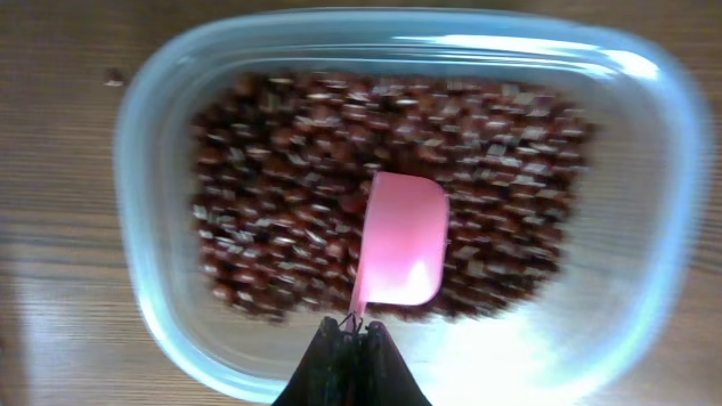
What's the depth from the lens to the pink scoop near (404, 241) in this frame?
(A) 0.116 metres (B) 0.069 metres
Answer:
(A)
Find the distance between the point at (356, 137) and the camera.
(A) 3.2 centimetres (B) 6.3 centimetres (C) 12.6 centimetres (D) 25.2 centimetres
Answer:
(C)
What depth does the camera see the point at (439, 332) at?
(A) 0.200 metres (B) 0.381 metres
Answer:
(A)
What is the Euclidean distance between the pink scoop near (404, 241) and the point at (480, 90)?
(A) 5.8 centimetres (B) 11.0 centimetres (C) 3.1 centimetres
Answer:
(A)
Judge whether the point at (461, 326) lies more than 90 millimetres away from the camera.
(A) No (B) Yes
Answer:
(B)
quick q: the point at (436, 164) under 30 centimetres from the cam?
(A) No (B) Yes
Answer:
(B)
